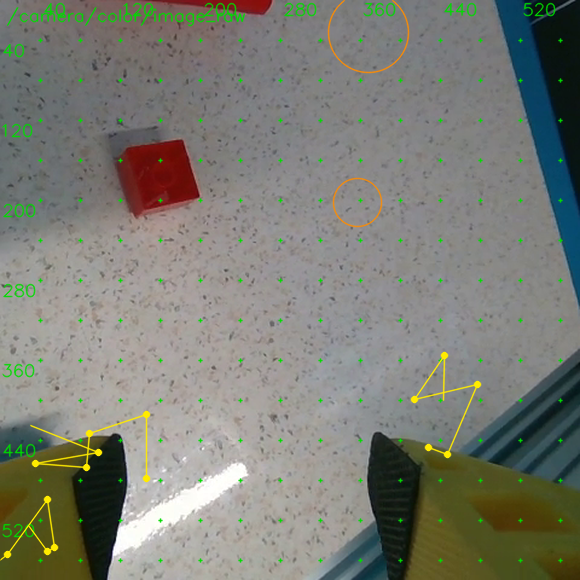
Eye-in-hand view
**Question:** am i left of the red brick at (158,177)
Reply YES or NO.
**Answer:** NO

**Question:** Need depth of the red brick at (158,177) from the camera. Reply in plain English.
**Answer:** The depth at the red brick at (158,177) is 237 millimetres.

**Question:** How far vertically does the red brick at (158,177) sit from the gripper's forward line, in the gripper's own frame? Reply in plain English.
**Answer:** To bring the jaws onto the red brick at (158,177) vertically in the wrist view, the gripper should travel 15 millimetres up.

